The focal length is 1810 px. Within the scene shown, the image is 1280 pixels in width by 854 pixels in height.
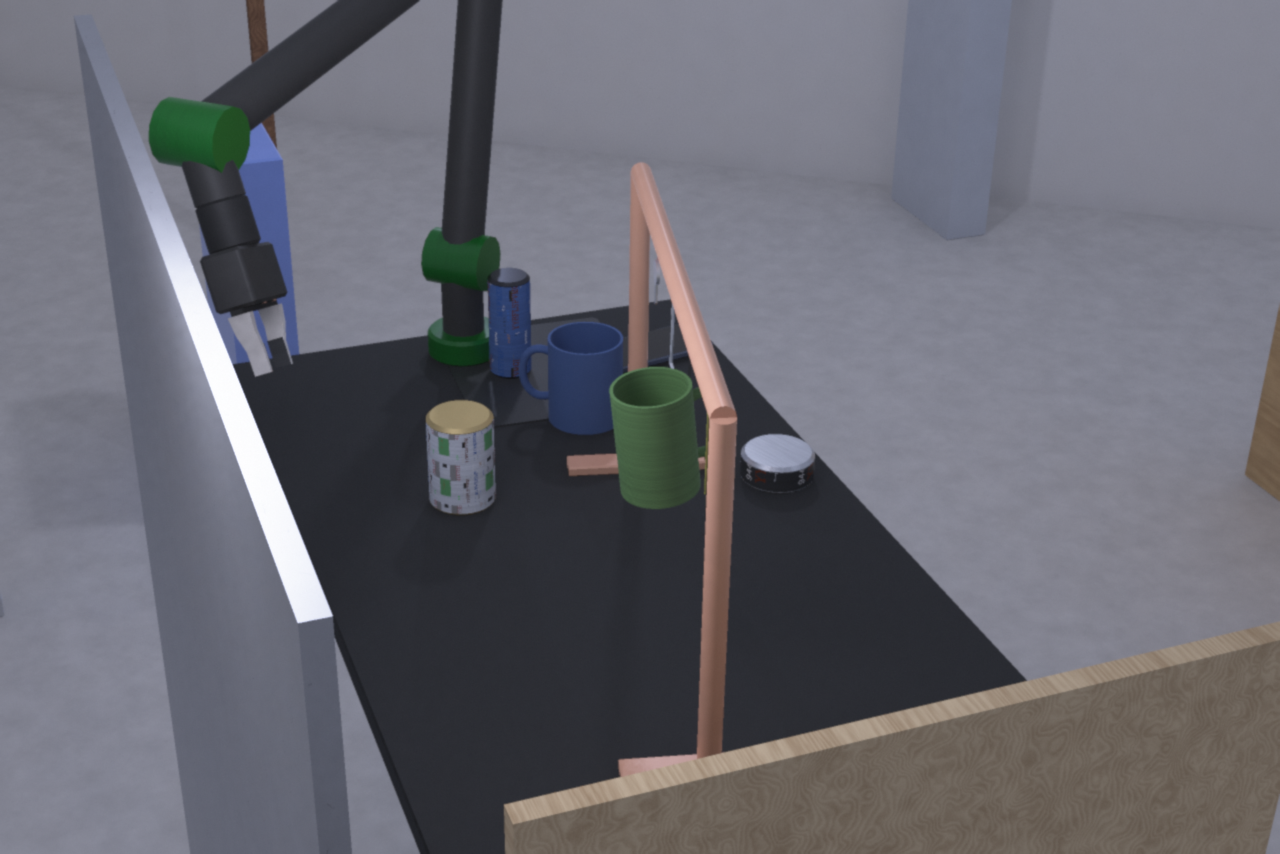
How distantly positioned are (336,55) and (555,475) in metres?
0.530

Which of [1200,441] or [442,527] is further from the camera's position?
[1200,441]

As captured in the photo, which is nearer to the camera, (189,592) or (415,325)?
(189,592)

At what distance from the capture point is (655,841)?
1.207 metres

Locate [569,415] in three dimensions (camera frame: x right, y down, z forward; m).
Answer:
(-0.084, -0.014, 2.159)

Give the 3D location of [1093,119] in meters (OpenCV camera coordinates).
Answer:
(1.258, -0.853, 5.011)

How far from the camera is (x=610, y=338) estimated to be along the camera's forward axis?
2188 mm

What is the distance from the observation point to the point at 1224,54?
4.834 metres

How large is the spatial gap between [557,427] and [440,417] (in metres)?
0.235

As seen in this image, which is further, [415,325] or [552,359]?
[415,325]

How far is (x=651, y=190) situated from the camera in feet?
6.082

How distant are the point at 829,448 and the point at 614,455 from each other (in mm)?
1840

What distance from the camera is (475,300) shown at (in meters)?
2.299

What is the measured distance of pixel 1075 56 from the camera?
4.944m

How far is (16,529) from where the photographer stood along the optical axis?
3561 millimetres

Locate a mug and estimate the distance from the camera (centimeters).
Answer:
(578, 375), 212.9 centimeters

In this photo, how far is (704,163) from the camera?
5.387m

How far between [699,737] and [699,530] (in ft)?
1.373
